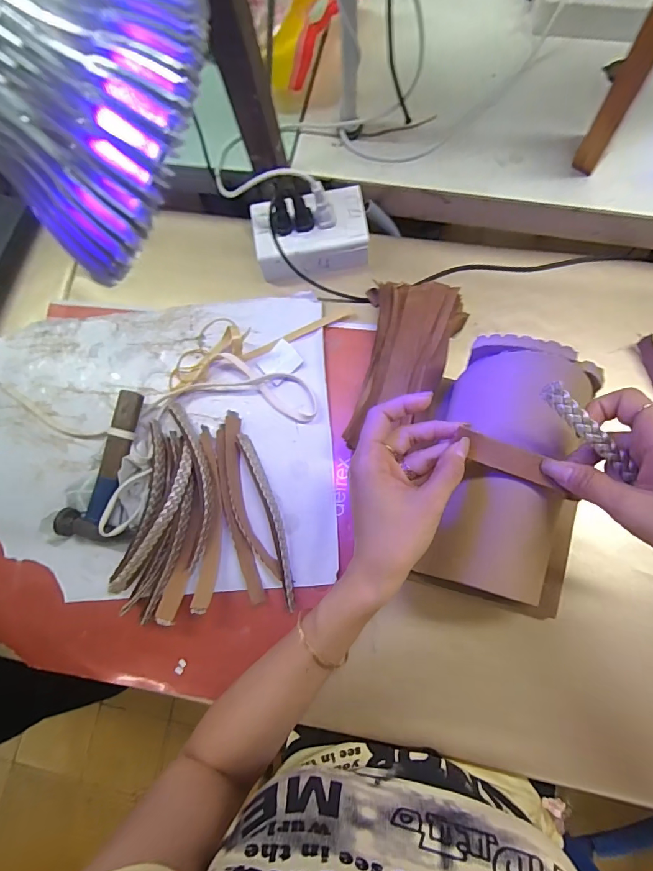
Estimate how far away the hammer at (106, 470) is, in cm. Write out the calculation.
Edge pixels: (122, 389), (99, 541)
True span parallel to the image plane ~ 16.2 cm
Span in the image = sqrt((122 - 99)**2 + (541 - 389)**2) = 154 px
Focal length ~ 410 px
Depth = focal length * true span / span in the image = 410 * 16.2 / 154 = 43.1 cm
